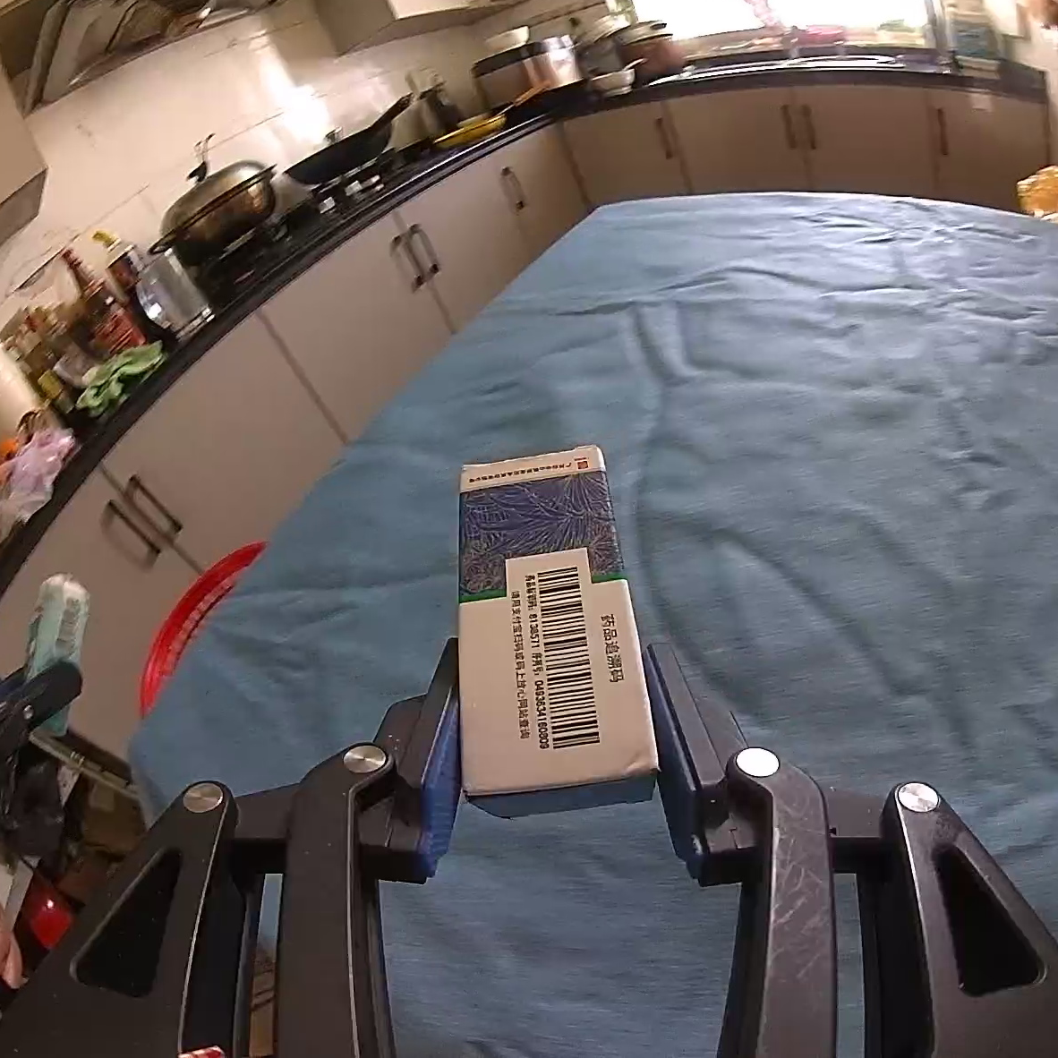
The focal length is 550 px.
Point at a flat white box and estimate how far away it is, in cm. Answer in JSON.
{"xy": [554, 635], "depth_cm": 9.9}
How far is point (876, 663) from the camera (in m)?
0.163
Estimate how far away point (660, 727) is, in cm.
9.0
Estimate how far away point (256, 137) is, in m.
1.120
